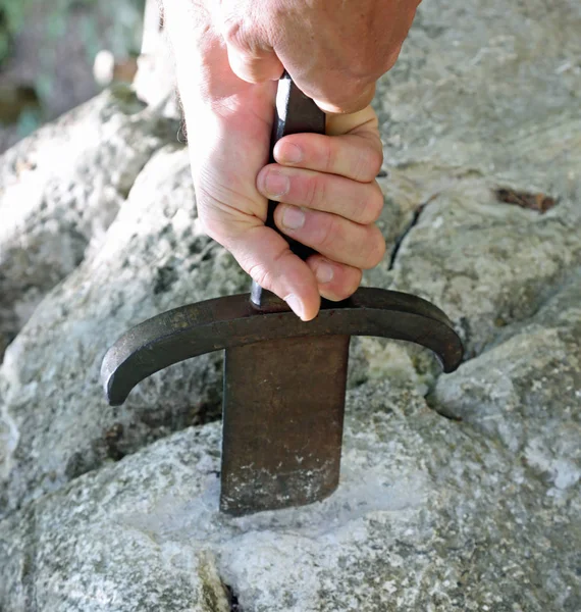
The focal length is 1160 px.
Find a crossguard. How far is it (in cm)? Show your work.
Pixel: (278, 324)
Edges: (107, 352), (443, 315)
Size in pixels = sqrt((443 - 107)^2 + (352 - 315)^2) = 338 px
Real size: about 18.4 cm
Depth = focal length * real size / size in pixels = 1160 * 18.4 / 338 = 63.1 cm
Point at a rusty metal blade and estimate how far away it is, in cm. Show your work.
Pixel: (281, 423)
Edges: (259, 511), (304, 338)
Size in pixels = sqrt((304 - 259)^2 + (511 - 338)^2) = 179 px
Real size: about 10.5 cm
Depth = focal length * real size / size in pixels = 1160 * 10.5 / 179 = 68.0 cm
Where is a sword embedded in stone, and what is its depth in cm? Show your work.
Pixel: (278, 365)
Edges: (226, 512), (324, 117)
Size in pixels = sqrt((324 - 226)^2 + (512 - 117)^2) = 407 px
Real size: about 23.1 cm
Depth = focal length * real size / size in pixels = 1160 * 23.1 / 407 = 65.8 cm
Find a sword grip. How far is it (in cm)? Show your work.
Pixel: (285, 124)
Edges: (269, 308), (289, 75)
Size in pixels = sqrt((289 - 269)^2 + (308 - 75)^2) = 234 px
Real size: about 11.9 cm
Depth = focal length * real size / size in pixels = 1160 * 11.9 / 234 = 59.0 cm
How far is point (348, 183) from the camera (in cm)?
62.7
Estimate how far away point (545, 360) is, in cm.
75.5
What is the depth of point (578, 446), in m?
0.718
